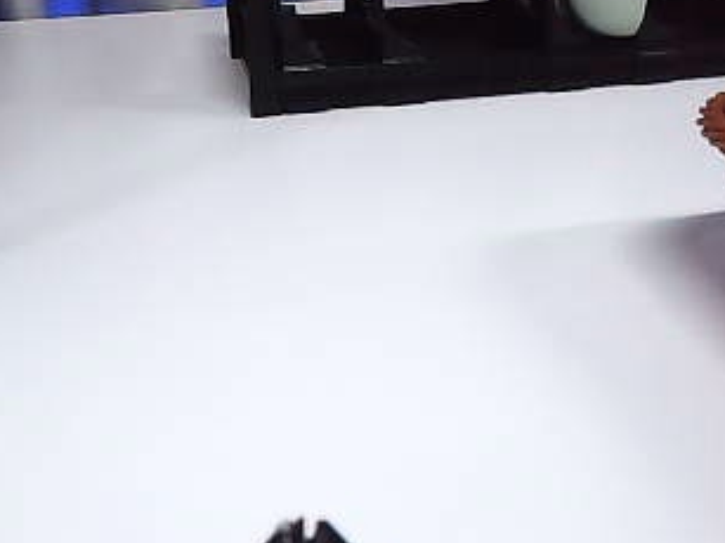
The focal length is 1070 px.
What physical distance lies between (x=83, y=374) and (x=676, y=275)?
0.22 meters

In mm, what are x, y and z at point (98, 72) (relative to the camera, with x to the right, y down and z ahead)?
(-156, -117, 634)

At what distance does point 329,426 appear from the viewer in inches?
13.03

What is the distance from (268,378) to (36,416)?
0.248ft

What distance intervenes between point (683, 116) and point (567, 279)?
0.19 metres

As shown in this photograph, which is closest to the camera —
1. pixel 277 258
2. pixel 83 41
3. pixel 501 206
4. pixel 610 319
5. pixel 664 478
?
pixel 664 478

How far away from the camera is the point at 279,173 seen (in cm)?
50.3

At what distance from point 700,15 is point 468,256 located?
294 mm

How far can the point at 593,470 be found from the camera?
0.31 meters

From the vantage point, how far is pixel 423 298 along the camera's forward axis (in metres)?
0.40

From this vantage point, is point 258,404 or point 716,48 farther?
point 716,48

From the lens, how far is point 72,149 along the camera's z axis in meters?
0.53

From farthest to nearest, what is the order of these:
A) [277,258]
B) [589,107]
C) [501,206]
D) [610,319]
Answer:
[589,107], [501,206], [277,258], [610,319]

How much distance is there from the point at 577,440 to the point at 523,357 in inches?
1.85

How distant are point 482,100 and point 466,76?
15mm

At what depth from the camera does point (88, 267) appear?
0.42m

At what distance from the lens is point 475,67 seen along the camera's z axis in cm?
58.2

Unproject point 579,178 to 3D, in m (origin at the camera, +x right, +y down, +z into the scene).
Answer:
(0.098, -0.042, 0.495)

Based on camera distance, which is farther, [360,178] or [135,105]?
[135,105]

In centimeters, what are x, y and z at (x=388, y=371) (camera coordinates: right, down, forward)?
(0.9, 3.4, 35.8)

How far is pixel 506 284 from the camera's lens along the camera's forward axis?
0.41 metres

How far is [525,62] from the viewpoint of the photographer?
0.58 metres

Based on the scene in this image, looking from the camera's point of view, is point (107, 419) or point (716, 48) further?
point (716, 48)
